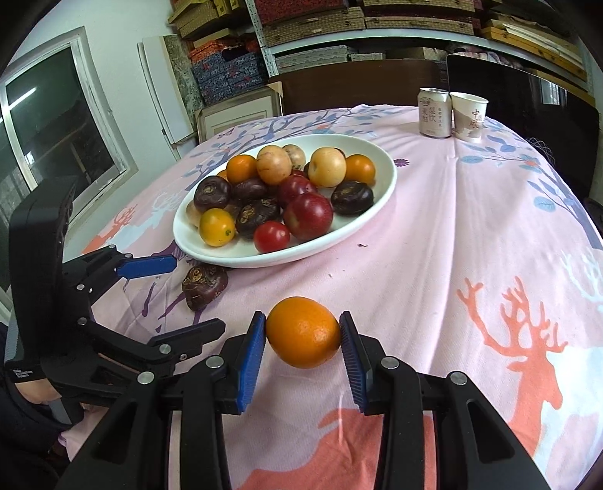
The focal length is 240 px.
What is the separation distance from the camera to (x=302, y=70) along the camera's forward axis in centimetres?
100.8

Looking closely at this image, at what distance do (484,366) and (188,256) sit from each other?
0.291 meters

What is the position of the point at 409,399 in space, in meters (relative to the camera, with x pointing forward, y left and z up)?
(0.054, -0.032, -0.045)

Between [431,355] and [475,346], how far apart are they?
0.104ft

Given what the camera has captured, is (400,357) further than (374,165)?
No

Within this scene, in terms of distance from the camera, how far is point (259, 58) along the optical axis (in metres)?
1.075

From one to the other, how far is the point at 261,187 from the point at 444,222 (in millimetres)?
180

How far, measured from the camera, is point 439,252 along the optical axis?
6.58 inches

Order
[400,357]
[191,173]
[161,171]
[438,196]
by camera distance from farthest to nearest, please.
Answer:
[161,171] > [191,173] > [438,196] > [400,357]

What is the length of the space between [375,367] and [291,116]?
0.677 meters

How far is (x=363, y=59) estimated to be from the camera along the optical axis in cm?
89.4

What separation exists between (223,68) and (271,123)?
3.553 ft

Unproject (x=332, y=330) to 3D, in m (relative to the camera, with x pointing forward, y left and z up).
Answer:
(0.108, -0.015, -0.041)

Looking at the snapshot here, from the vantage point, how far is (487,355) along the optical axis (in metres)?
0.101

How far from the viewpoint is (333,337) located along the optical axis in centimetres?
10.7

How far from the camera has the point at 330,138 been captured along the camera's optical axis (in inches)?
12.55

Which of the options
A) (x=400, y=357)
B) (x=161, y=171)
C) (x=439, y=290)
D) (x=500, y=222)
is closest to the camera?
(x=400, y=357)

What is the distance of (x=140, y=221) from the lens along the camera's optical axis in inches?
14.01

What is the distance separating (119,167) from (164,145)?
1.104 feet

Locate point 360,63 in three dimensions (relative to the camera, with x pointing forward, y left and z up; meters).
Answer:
(0.880, -0.283, 0.897)

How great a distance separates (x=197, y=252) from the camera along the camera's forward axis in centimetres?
20.2

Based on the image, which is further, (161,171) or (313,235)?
(161,171)

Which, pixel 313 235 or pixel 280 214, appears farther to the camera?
pixel 280 214
